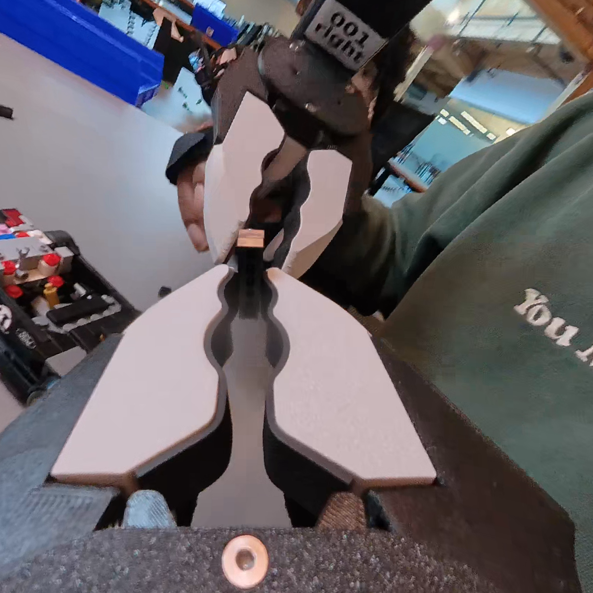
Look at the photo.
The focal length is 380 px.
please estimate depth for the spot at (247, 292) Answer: 13.2 centimeters
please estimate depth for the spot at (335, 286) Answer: 40.1 centimeters
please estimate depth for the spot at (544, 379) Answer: 21.9 centimeters
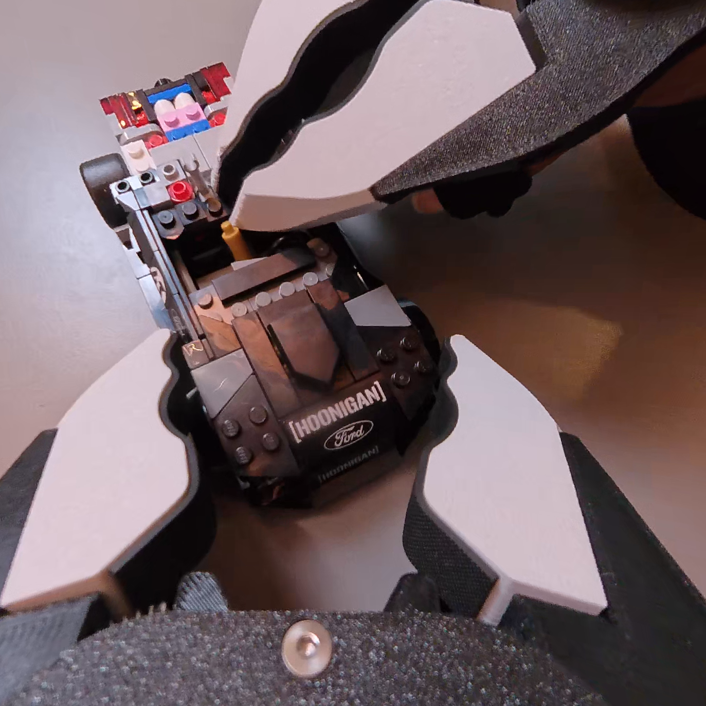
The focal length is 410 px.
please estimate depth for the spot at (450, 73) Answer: 9.4 centimeters
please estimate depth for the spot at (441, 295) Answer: 16.5 centimeters
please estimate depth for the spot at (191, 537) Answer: 6.8 centimeters
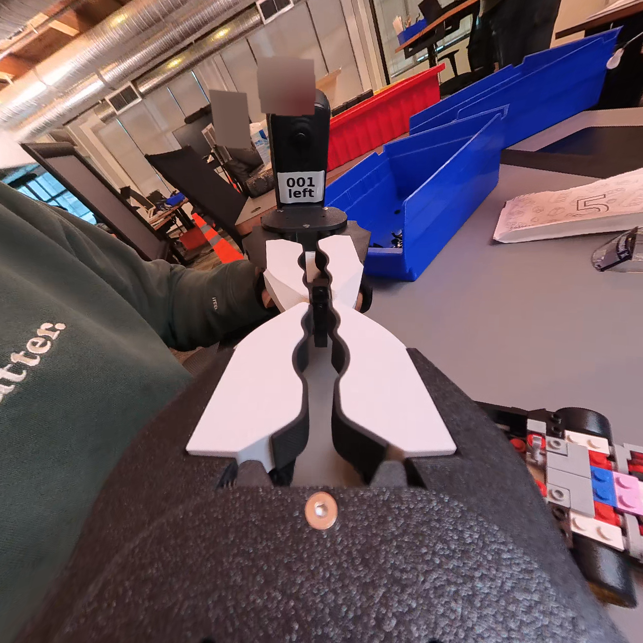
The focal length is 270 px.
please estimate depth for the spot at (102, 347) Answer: 23.1 centimeters
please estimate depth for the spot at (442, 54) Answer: 352.3 centimeters
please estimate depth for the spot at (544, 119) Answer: 51.0 centimeters
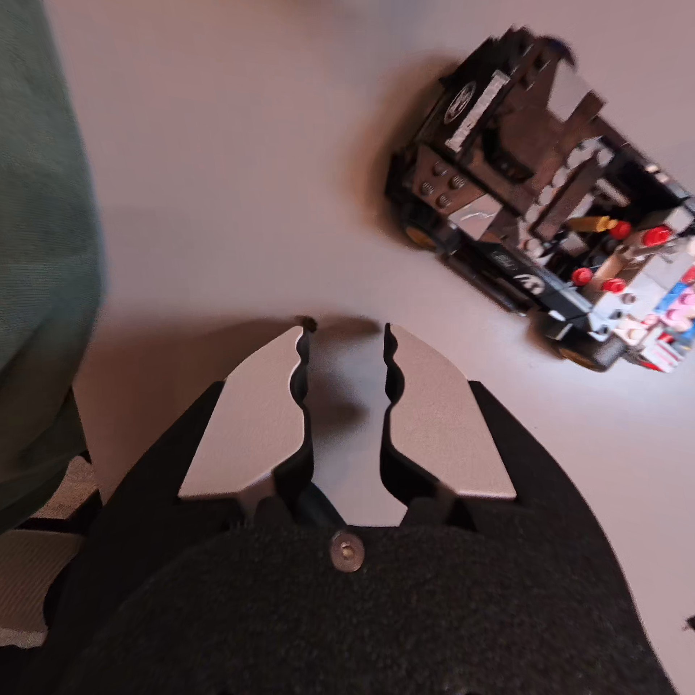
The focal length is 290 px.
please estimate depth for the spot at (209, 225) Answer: 14.0 centimeters
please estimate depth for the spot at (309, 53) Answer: 12.6 centimeters
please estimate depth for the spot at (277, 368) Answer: 9.9 centimeters
